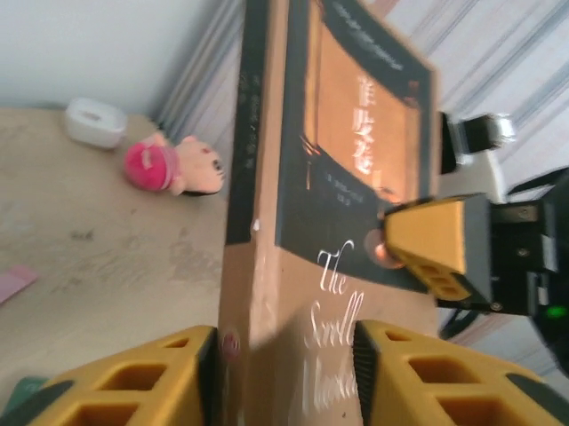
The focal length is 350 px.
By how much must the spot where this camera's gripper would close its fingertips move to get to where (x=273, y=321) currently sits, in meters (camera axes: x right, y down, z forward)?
(-0.003, -0.004, 0.000)

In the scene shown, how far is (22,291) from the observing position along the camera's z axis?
1.196 feet

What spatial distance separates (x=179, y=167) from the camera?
60.4 cm

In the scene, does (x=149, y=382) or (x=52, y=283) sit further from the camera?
(x=52, y=283)

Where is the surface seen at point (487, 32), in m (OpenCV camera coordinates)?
(0.340, -0.293, 0.563)

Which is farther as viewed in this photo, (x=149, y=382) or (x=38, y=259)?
(x=38, y=259)

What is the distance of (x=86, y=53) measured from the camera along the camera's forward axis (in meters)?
0.63

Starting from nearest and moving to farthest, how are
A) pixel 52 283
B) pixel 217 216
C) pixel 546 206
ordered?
pixel 546 206
pixel 52 283
pixel 217 216

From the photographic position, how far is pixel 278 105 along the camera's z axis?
10.5cm

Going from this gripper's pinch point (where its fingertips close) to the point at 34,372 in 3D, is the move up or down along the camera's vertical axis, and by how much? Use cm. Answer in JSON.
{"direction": "down", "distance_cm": 11.7}

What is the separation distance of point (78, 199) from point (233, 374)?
504 mm

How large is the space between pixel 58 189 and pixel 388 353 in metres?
0.54

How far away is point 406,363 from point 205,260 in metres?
0.53

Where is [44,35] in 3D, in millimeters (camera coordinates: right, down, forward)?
(-380, -281, 550)

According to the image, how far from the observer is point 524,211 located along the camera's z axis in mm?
195

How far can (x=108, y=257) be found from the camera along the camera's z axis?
1.507 feet

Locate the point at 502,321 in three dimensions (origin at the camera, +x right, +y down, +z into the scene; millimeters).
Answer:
(393, 197, 607)

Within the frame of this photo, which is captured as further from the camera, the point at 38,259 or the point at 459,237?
the point at 38,259

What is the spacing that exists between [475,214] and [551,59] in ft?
1.79

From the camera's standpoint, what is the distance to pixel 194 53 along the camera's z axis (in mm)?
773

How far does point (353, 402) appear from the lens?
5.04 inches

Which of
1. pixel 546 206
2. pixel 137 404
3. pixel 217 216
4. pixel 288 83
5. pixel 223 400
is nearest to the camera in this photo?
pixel 137 404

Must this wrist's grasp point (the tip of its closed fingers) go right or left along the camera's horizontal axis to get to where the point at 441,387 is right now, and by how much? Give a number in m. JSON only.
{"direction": "right", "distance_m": 0.027}

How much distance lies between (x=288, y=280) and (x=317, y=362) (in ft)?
0.10

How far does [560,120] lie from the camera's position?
0.55m

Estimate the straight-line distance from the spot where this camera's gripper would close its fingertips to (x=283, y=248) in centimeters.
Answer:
2.5

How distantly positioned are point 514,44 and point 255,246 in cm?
66.2
